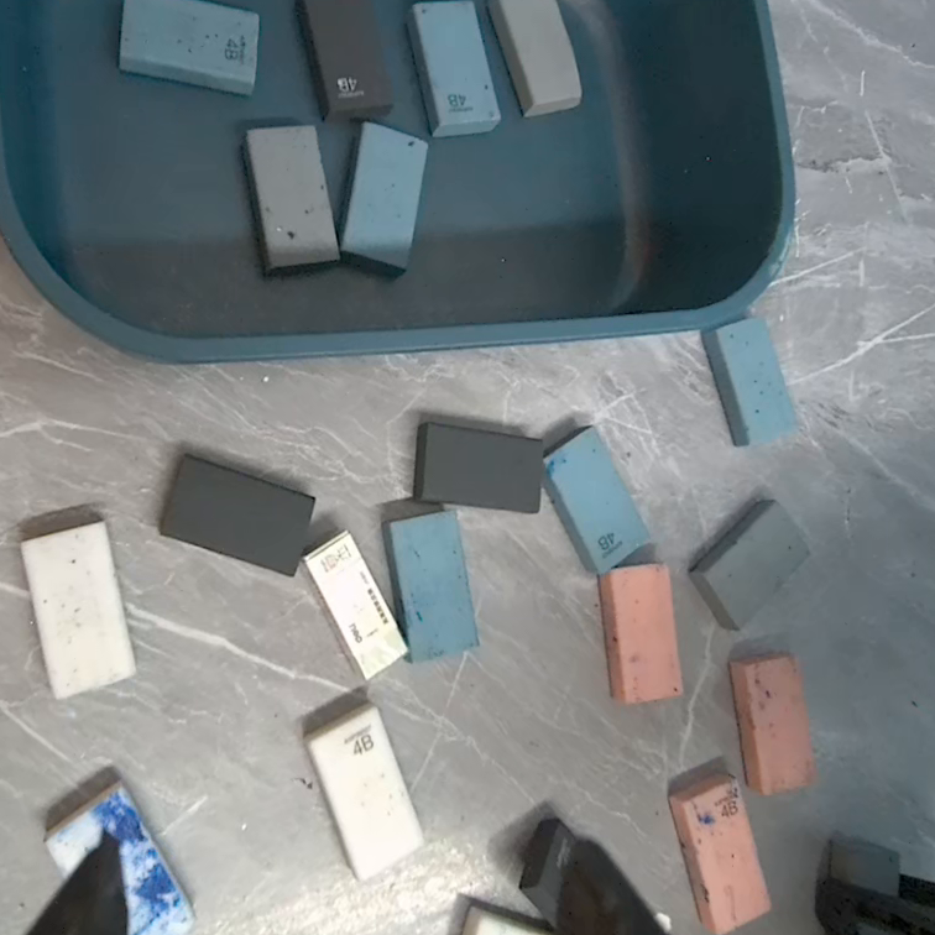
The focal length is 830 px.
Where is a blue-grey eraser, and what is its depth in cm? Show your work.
Location: (191, 42)
Endpoints: (121, 26), (256, 53)
Span in pixels = √((256 - 121)² + (53 - 26)²) = 138 px
True span ≈ 4.4 cm
Depth = focal length · true span / span in pixels = 830 · 4.4 / 138 = 26.5 cm
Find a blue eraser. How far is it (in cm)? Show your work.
Location: (586, 485)
Endpoints: (564, 443), (624, 560)
Span in pixels = √((624 - 564)² + (560 - 443)²) = 131 px
True span ≈ 4.5 cm
Depth = focal length · true span / span in pixels = 830 · 4.5 / 131 = 28.5 cm
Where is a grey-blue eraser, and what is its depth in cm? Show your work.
Location: (388, 166)
Endpoints: (371, 264), (395, 131)
Span in pixels = √((395 - 371)² + (264 - 131)²) = 135 px
True span ≈ 4.6 cm
Depth = focal length · true span / span in pixels = 830 · 4.6 / 135 = 28.3 cm
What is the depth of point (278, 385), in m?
0.281
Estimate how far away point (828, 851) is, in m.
0.318
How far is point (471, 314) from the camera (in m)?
0.300
